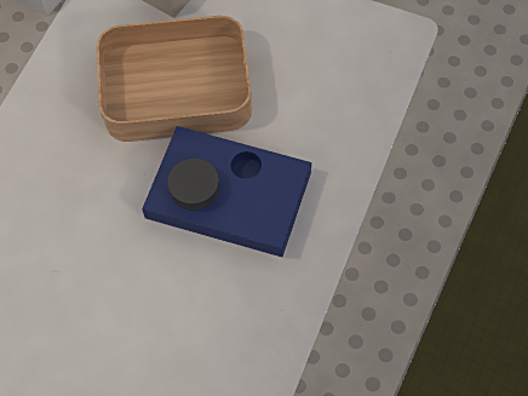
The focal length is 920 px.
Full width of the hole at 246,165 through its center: 1 inch
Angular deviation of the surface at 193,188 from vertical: 90 degrees
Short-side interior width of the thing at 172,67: 4 inches
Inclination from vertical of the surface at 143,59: 90 degrees
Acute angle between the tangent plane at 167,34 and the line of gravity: 0 degrees
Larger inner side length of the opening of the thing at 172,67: 5 inches
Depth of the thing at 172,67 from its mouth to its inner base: 1 inch
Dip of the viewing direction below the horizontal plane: 64 degrees
